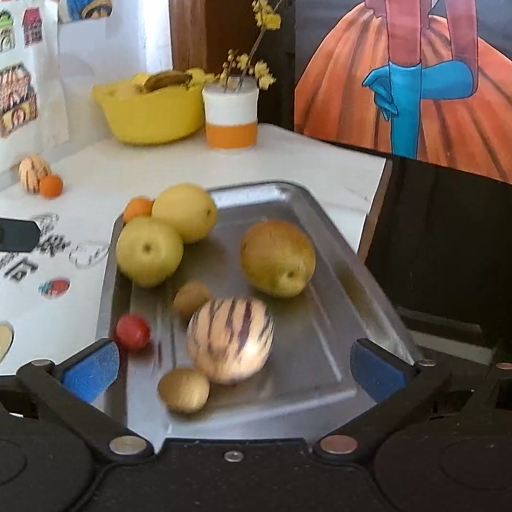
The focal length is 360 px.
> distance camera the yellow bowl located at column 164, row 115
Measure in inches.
20.0 in from the camera.
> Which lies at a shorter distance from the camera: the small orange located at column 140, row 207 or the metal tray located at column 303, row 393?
The nearer one is the metal tray.
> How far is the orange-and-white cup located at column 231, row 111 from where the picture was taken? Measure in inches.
Roughly 19.1 in from the viewpoint.
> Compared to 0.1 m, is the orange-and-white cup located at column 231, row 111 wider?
No
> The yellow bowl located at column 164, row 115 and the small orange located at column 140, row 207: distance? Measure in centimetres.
~23.1 cm
